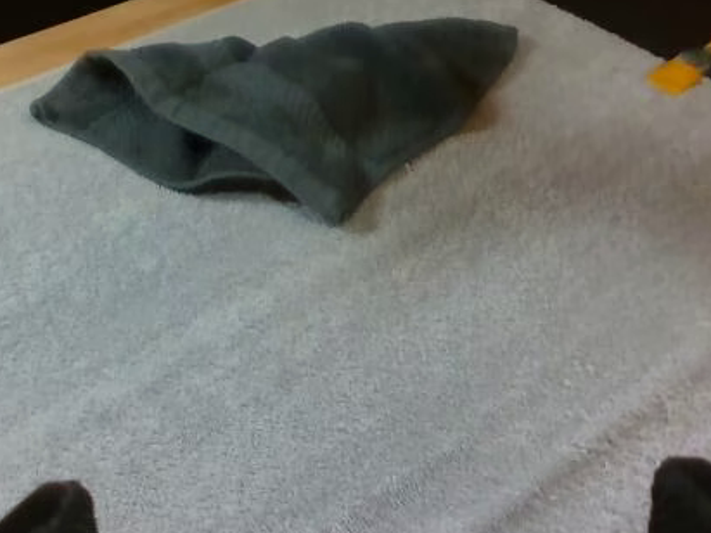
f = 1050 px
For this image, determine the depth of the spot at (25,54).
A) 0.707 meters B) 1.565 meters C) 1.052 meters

A

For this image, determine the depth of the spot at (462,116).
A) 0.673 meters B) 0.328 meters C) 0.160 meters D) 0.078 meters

A

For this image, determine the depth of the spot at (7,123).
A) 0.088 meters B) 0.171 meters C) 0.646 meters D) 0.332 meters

C

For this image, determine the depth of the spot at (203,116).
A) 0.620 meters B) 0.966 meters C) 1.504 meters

A

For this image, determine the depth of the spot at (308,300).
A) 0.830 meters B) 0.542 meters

B

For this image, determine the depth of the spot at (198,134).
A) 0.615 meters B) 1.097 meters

A

